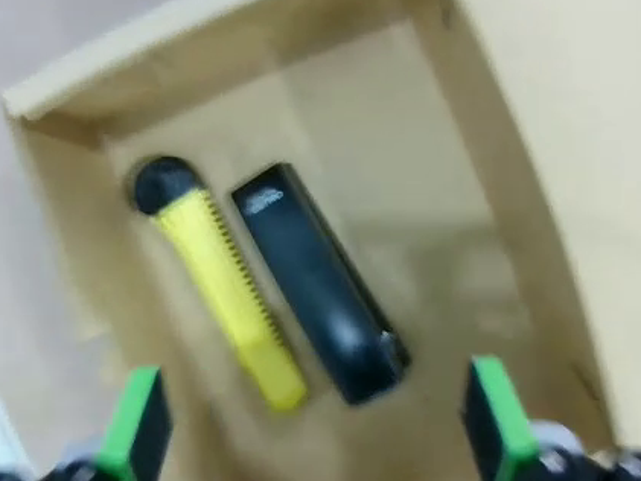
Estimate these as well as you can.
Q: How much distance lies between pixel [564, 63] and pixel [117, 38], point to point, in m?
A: approx. 0.168 metres
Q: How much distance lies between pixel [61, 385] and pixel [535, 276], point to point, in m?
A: approx. 0.266 metres
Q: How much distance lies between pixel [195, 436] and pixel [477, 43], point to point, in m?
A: approx. 0.217 metres
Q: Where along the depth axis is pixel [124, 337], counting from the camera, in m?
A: approx. 0.227 metres
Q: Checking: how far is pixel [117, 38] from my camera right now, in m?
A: approx. 0.191 metres
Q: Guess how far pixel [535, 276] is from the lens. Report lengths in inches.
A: approx. 9.5 inches
